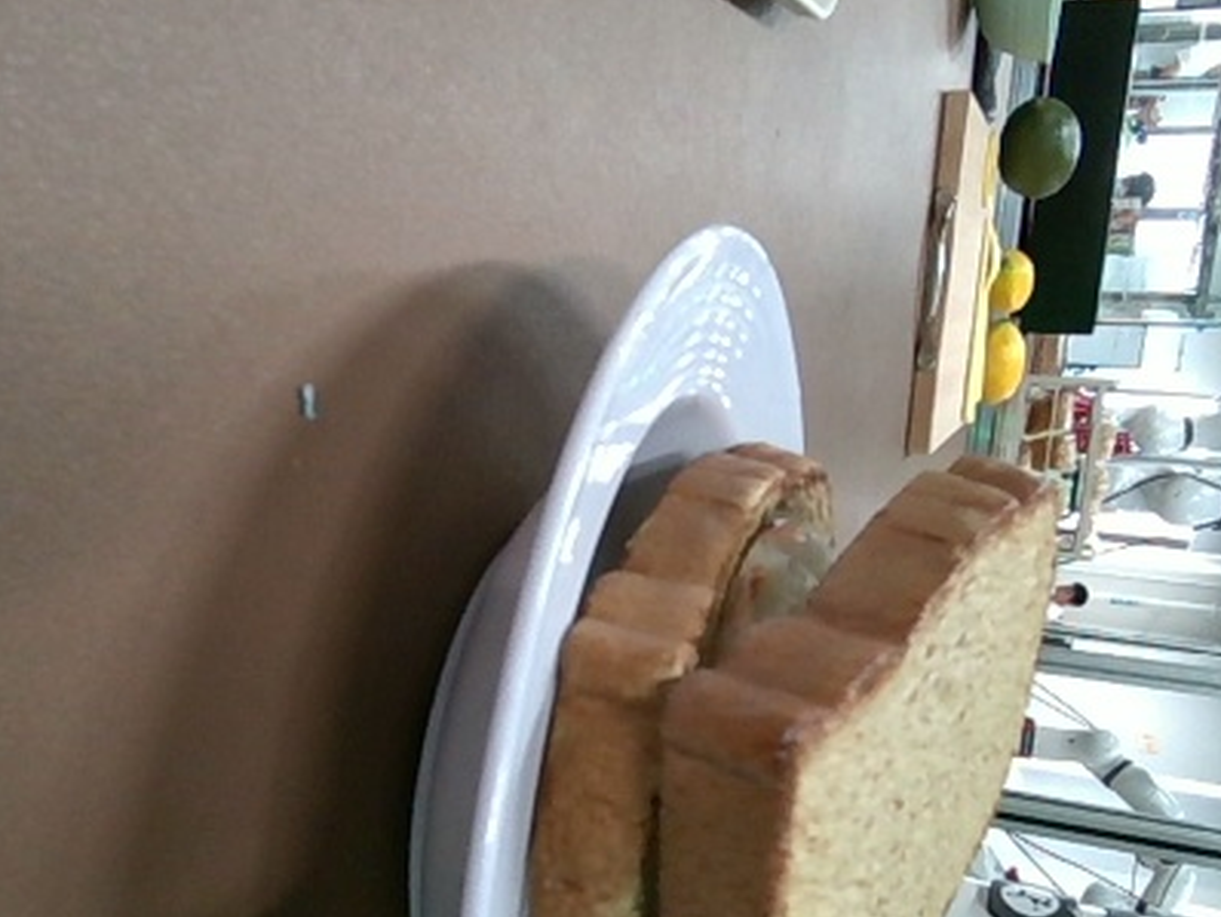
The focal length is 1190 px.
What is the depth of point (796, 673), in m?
0.160
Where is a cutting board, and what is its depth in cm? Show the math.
Position in the image: (958, 222)
Edges: (940, 445), (972, 94)
Apparent size = √((972 − 940)² + (445 − 94)²) = 352 px
True size ≈ 24.2 cm
Distance = focal length × true size ÷ apparent size = 1190 × 24.2 ÷ 352 = 81.8 cm
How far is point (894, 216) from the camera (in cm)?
63.0
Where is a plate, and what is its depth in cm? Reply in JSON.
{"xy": [697, 372], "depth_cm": 21.2}
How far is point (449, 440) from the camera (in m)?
0.193
